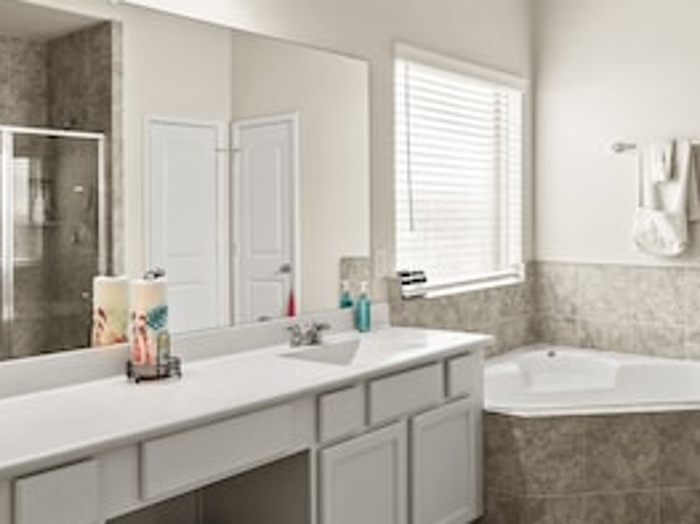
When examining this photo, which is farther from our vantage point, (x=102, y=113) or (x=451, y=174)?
(x=451, y=174)

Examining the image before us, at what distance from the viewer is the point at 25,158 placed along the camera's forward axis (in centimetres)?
223

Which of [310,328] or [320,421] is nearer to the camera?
[320,421]

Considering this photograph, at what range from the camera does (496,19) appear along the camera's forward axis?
4125 millimetres

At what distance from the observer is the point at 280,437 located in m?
2.28

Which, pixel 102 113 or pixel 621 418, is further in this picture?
pixel 621 418

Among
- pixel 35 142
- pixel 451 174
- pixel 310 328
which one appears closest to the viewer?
pixel 35 142

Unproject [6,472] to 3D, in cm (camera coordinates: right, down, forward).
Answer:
(-65, 39, 165)

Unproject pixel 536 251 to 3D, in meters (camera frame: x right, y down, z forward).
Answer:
(1.03, -0.06, 4.51)

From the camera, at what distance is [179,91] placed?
2592 mm

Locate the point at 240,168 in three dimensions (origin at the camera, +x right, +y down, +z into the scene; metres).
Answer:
(-0.36, -0.31, 2.77)

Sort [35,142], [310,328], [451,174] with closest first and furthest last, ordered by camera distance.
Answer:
[35,142]
[310,328]
[451,174]

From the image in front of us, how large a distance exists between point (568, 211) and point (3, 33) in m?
3.02

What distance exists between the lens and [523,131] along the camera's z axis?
14.4 ft

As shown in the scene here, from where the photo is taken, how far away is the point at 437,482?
2.91m

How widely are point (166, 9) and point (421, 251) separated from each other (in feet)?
5.44

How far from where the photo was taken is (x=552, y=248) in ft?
14.6

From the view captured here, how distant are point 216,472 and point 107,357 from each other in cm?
56

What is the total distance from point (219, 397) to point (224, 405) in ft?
0.31

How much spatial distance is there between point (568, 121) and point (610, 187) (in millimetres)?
437

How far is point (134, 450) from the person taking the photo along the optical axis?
1915mm

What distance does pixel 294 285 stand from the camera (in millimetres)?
3037

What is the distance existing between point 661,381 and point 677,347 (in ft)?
0.68
